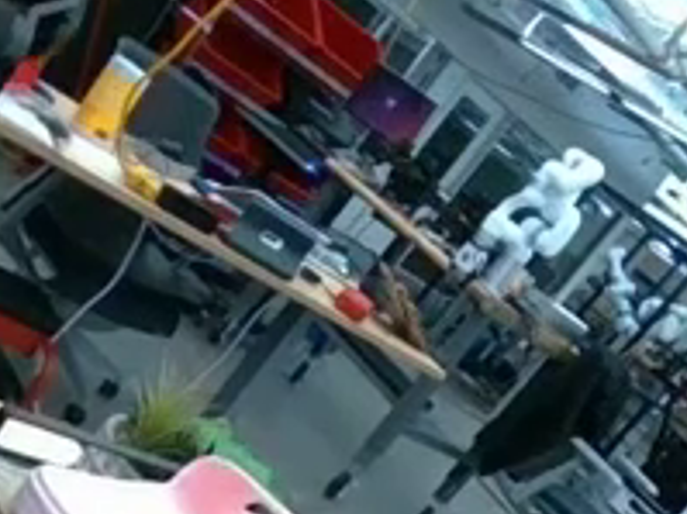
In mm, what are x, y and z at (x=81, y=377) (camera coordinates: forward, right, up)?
(3355, -809, -370)

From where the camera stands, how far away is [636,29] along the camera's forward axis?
5855mm

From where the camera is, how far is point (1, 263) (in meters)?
2.954

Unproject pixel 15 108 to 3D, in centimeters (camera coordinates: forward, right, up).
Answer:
(240.1, -70.9, 31.6)

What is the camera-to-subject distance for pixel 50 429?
1008 mm

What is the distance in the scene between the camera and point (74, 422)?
10.516 ft

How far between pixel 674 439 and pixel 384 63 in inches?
88.59

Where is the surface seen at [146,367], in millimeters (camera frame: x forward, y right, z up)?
(3694, -665, -371)

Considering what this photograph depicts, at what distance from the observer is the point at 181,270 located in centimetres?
345.2

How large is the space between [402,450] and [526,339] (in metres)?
0.812

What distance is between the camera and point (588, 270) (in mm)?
5564

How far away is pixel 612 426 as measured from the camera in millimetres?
4385

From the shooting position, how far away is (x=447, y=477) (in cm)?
455.2

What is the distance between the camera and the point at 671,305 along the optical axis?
5.485 m
